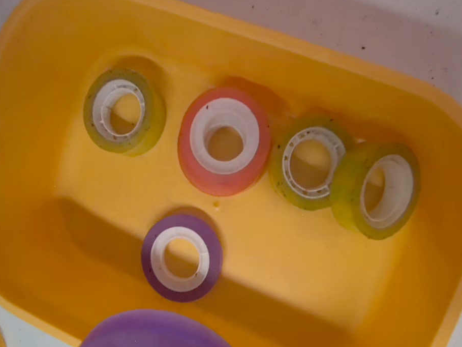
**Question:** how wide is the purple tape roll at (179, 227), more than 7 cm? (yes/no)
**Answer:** no

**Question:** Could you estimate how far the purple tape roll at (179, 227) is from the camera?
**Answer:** Looks like 21.9 cm.

